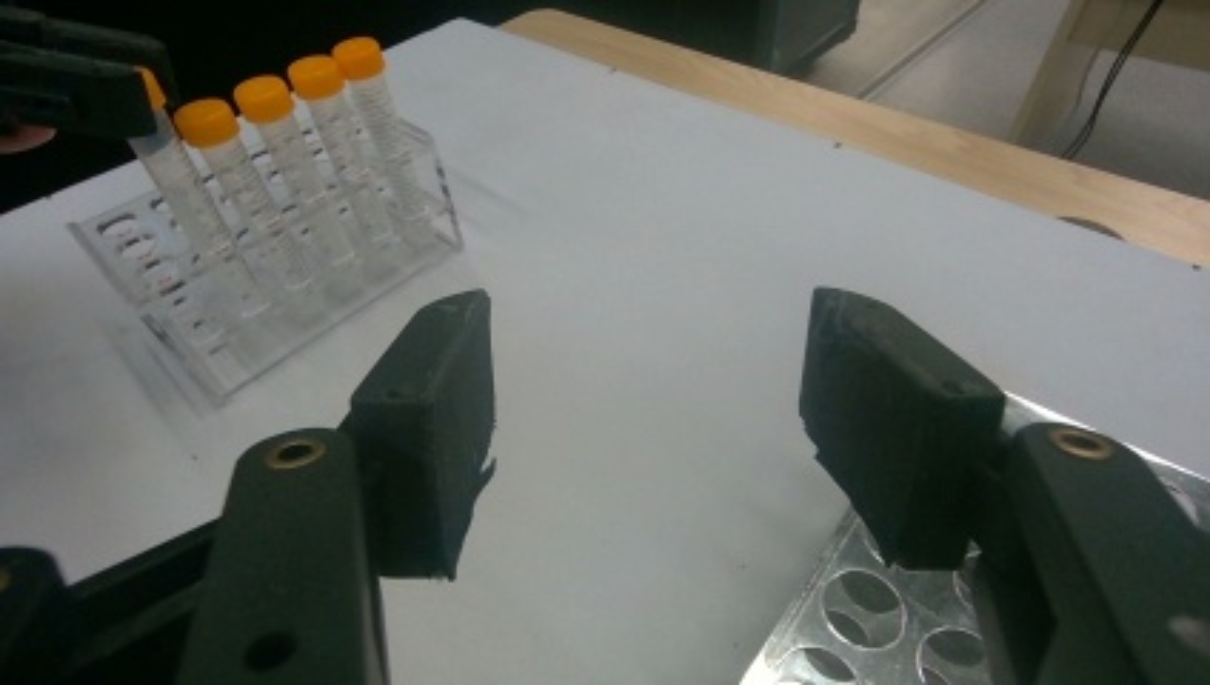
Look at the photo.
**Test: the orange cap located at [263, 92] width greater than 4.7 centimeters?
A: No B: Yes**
A

